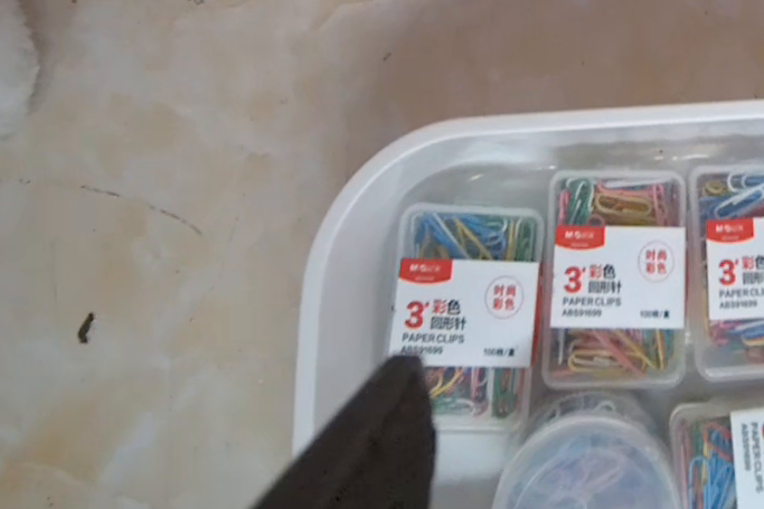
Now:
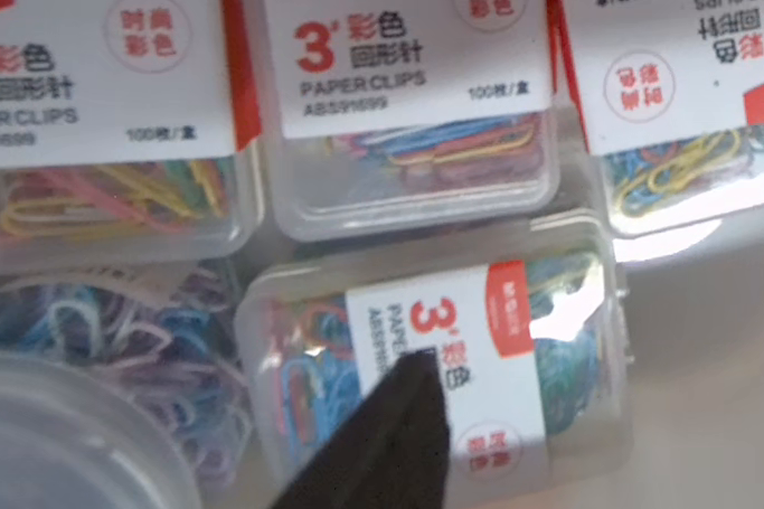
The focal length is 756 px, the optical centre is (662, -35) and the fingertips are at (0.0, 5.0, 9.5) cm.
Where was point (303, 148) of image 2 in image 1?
[714, 327]
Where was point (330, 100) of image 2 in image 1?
[731, 300]
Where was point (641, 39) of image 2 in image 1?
out of view
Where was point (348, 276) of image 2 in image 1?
[727, 406]
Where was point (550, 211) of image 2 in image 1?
out of view
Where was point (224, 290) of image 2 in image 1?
[658, 415]
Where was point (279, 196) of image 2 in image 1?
[697, 356]
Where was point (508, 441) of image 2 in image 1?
out of view
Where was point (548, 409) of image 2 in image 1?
out of view
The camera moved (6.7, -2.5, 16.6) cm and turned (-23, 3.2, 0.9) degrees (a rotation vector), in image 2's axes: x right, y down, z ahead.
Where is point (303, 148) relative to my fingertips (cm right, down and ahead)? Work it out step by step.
Match in image 1: (714, 327)
Lens distortion: small
Without the rotation = (714, 327) rotated by (23, -3.2, -0.9) degrees = (671, -2)
Parallax in x = 671 − 303 = 368 px
Pixels from centre = 671 − 662 = 9 px
Depth = (focal length × move right − pixels from centre × move ahead) / parallax = (756 × 6.7 − 9 × 16.6) / 368 = (5065.2 − 149.4) / 368 = 4915.8 / 368 = 13.4 cm
Right of the camera ≈ -6.4 cm
Down from the camera ≈ 3.0 cm
Offset = (right, down, depth) − fingertips = (-6.4, 3.0, 13.4) − (0.0, 5.0, 9.5) = (-6.4, -2.0, 3.9) cm
Is that point where the fingertips would close? no
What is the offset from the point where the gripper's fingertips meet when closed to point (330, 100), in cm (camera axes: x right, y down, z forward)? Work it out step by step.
Match in image 1: (731, 300)
Lens distortion: small
Without the rotation = (731, 300) rotated by (23, -3.2, -0.9) degrees = (687, -24)
Parallax in x = 687 − 330 = 357 px
Pixels from centre = 687 − 662 = 25 px
Depth = (focal length × move right − pixels from centre × move ahead) / parallax = (756 × 6.7 − 25 × 16.6) / 357 = (5065.2 − 415) / 357 = 4650.2 / 357 = 13.0 cm
Right of the camera = (x − centre x) × depth / focal length = (330 − 662) × 13.0 / 756 = -5.7 cm
Down from the camera = (y − centre y) × depth / focal length = (100 − (-35)) × 13.0 / 756 = 2.3 cm
Offset = (right, down, depth) − fingertips = (-5.7, 2.3, 13.0) − (0.0, 5.0, 9.5) = (-5.7, -2.7, 3.5) cm
Is that point where the fingertips would close? no
